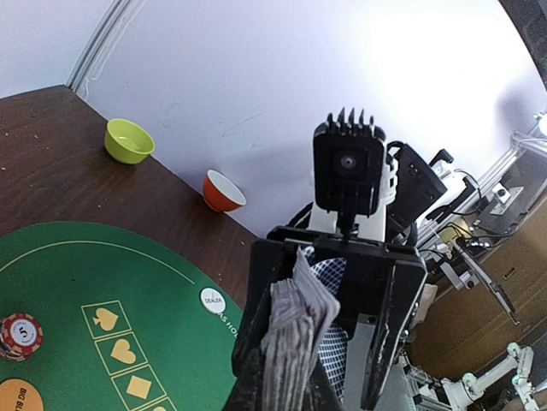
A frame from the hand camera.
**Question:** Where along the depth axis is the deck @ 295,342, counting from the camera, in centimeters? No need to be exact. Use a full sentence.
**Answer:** In camera coordinates, the deck @ 295,342 has a depth of 8 centimeters.

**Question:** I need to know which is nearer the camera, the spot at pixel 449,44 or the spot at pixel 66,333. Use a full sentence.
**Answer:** Of the spot at pixel 66,333 and the spot at pixel 449,44, the one nearer the lens is the spot at pixel 66,333.

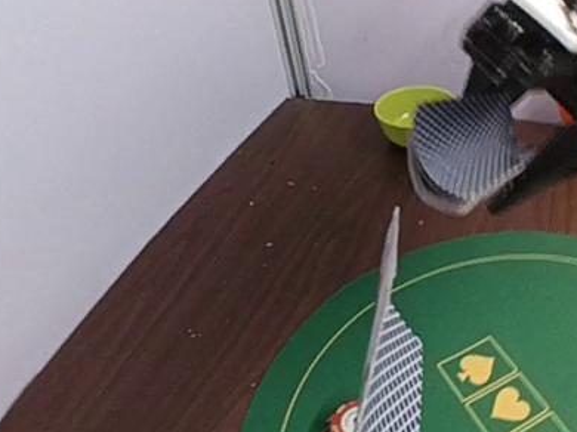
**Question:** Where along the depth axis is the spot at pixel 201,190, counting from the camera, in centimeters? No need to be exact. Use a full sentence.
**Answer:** In camera coordinates, the spot at pixel 201,190 has a depth of 68 centimeters.

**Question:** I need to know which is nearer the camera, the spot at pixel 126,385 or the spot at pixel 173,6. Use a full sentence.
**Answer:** Of the spot at pixel 173,6 and the spot at pixel 126,385, the one nearer the lens is the spot at pixel 126,385.

